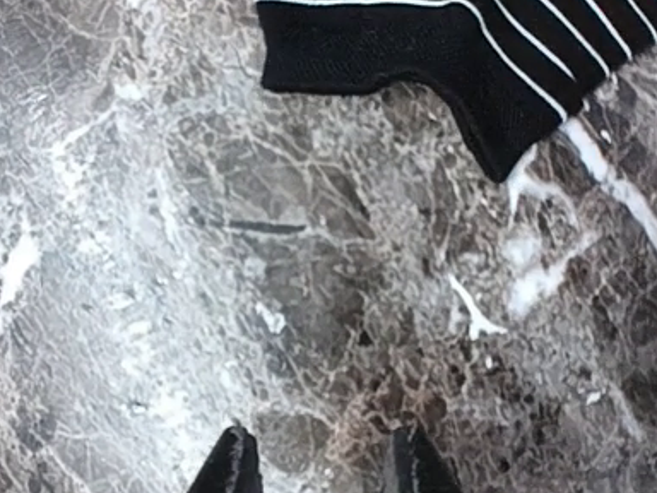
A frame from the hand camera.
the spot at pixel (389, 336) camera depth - 13.0 centimetres
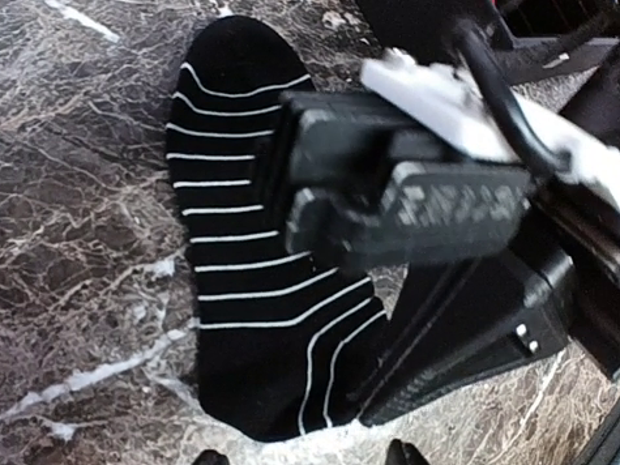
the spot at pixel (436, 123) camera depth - 7.0 centimetres
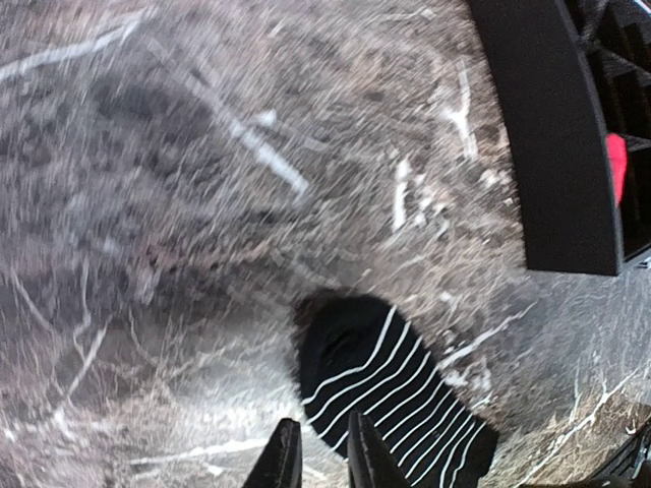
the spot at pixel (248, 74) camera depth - 16.4 centimetres
